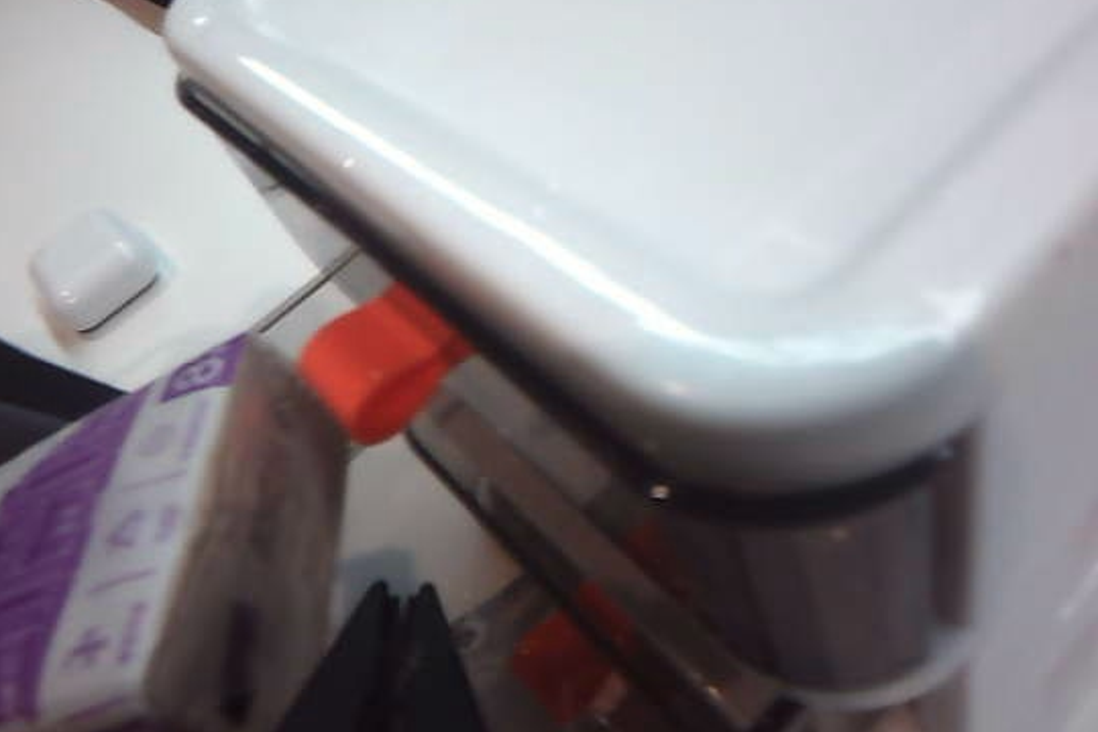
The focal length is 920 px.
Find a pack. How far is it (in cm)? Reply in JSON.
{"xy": [96, 582], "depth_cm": 10.4}
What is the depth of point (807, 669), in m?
0.10
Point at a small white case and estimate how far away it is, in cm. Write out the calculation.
Pixel: (96, 272)
Edges: (40, 306), (141, 231)
Span in the image = √((141 - 40)² + (306 - 231)²) = 126 px
Physical span ≈ 4.8 cm
Distance = focal length · physical span / span in the image = 920 · 4.8 / 126 = 35.0 cm
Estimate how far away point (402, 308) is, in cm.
12.1
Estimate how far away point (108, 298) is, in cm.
36.5
